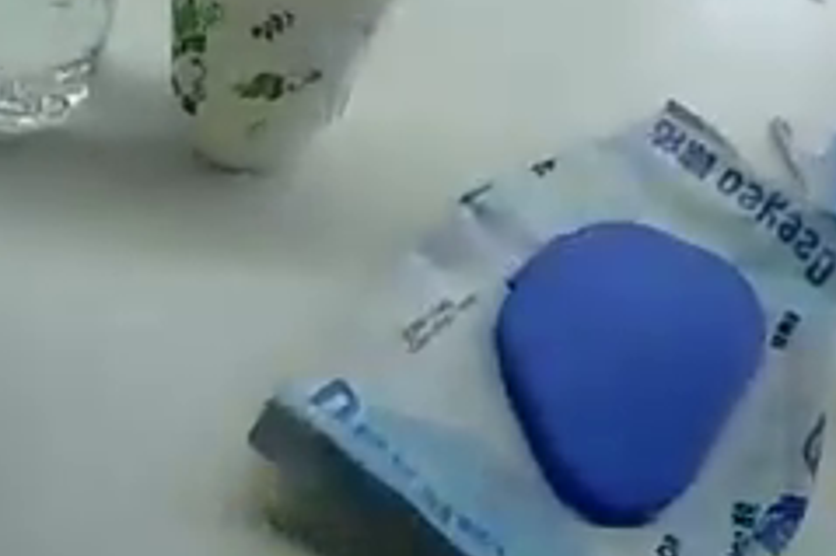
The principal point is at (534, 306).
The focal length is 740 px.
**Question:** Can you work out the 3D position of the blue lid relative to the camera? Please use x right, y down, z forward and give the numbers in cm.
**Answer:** 2.7, 1.2, 20.5

